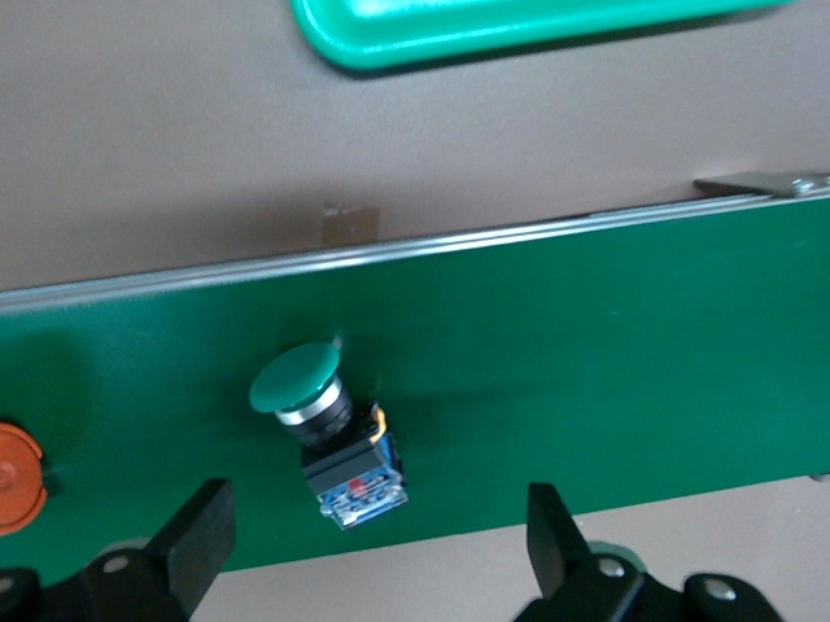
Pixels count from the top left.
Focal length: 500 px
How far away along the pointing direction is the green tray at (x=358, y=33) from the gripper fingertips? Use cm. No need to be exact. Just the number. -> 8
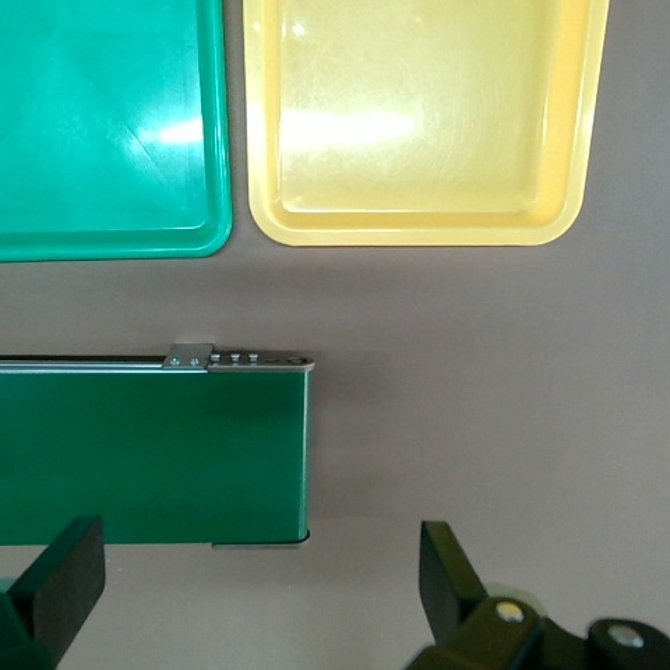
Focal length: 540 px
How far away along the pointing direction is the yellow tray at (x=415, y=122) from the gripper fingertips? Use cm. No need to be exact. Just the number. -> 29
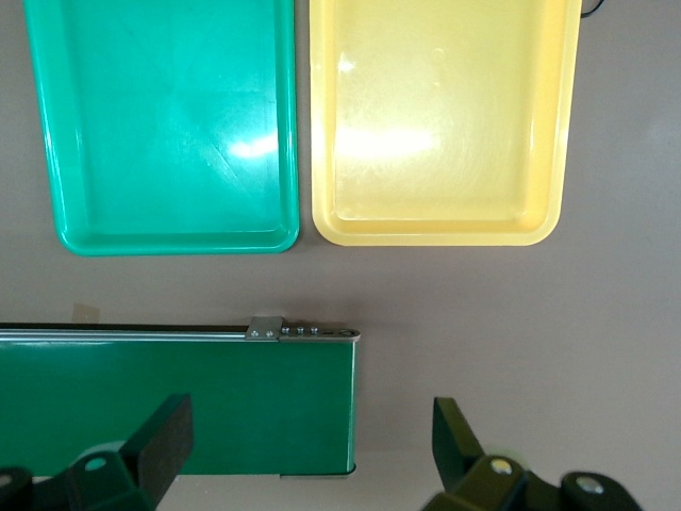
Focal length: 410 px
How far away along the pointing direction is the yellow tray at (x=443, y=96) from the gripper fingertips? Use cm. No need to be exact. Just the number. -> 30
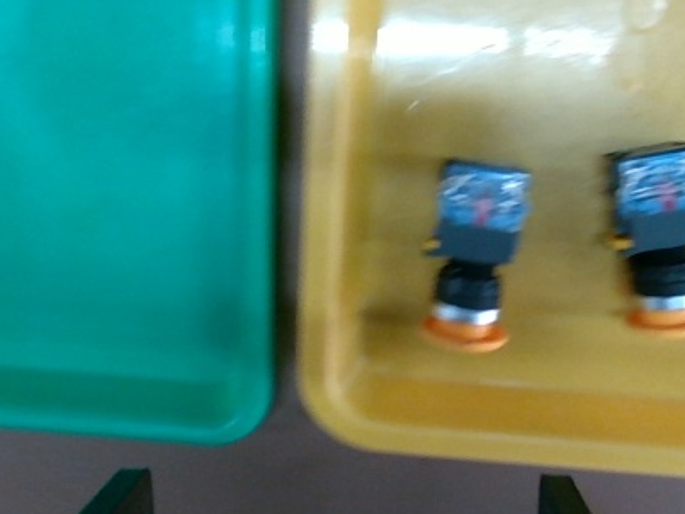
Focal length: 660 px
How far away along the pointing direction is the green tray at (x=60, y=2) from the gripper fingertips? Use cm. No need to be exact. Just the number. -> 14
